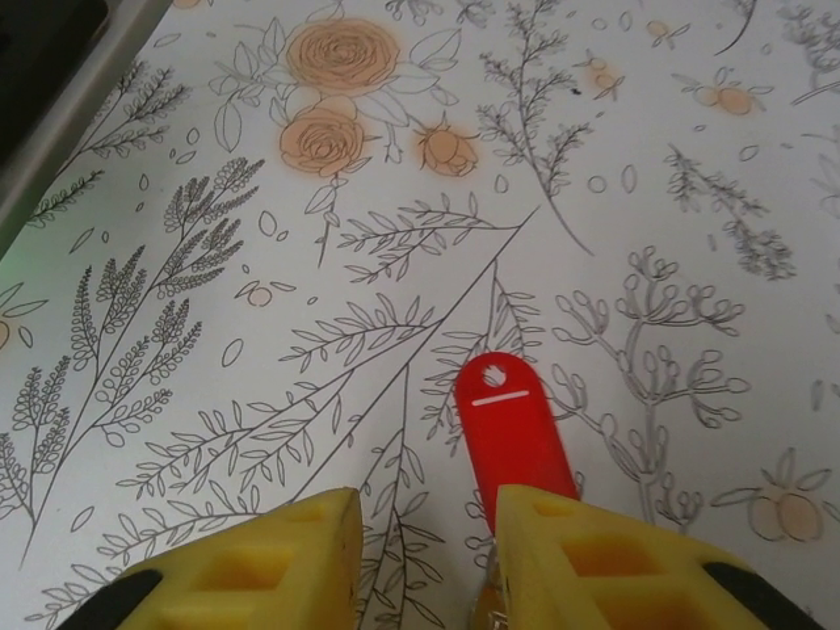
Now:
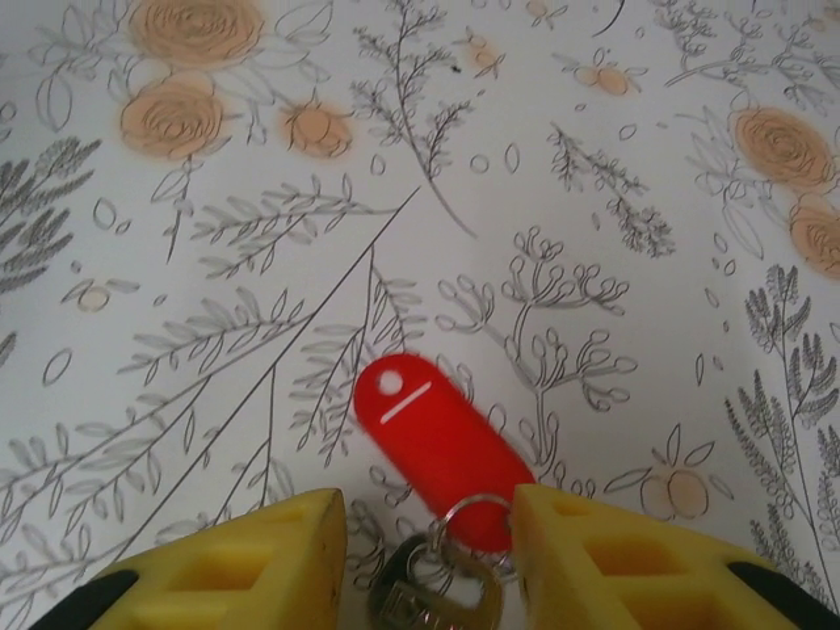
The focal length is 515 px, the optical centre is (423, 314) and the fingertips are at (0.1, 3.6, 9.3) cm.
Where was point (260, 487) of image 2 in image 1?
[395, 469]
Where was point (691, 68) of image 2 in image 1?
[821, 85]
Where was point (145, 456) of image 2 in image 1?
[301, 433]
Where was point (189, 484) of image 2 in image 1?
[336, 461]
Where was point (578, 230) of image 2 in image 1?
[693, 251]
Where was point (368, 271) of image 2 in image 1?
[491, 282]
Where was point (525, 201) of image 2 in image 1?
[641, 221]
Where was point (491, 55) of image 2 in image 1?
[611, 77]
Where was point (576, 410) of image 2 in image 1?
[686, 425]
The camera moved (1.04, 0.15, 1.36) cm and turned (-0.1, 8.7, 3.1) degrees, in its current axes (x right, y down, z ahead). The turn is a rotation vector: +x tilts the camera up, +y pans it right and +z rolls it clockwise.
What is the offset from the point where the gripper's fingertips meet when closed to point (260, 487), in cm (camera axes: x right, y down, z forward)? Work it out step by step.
Match in image 1: (395, 469)
Lens distortion: small
Corrected for the turn = (395, 469) rotated by (0.1, -8.7, -3.1) degrees = (324, 474)
Disparity in x = 324 − 260 = 64 px
Pixels from centre = 324 − 423 = -99 px
Depth = (focal length × move right − pixels from centre × move ahead) / disparity = (515 × 1.04 − (-99) × 1.36) / 64 = (535.6 − (-134.64)) / 64 = 670.24 / 64 = 10.5 cm
Right of the camera = (x − centre x) × depth / focal length = (260 − 423) × 10.5 / 515 = -3.3 cm
Down from the camera = (y − centre y) × depth / focal length = (487 − 314) × 10.5 / 515 = 3.5 cm
From the fingertips = (right, down, depth) − fingertips = (-3.3, 3.5, 10.5) − (0.1, 3.6, 9.3) = (-3.4, -0.1, 1.2) cm
Between the fingers? maybe
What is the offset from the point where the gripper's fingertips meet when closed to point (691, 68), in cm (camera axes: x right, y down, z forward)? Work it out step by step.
Match in image 1: (821, 85)
Lens distortion: small
Corrected for the turn = (821, 85) rotated by (0.1, -8.7, -3.1) degrees = (697, 88)
Disparity in y = 88 − 68 = 20 px
Pixels from centre = 88 − 314 = -226 px
Depth = (focal length × move down − pixels from centre × move ahead) / disparity = (515 × 0.15 − (-226) × 1.36) / 20 = (77.25 − (-307.36)) / 20 = 384.61 / 20 = 19.2 cm
Right of the camera ≈ 10.1 cm
Down from the camera ≈ -9.3 cm
From the fingertips = (right, down, depth) − fingertips = (10.1, -9.3, 19.2) − (0.1, 3.6, 9.3) = (10.0, -12.9, 9.9) cm
Between the fingers? no
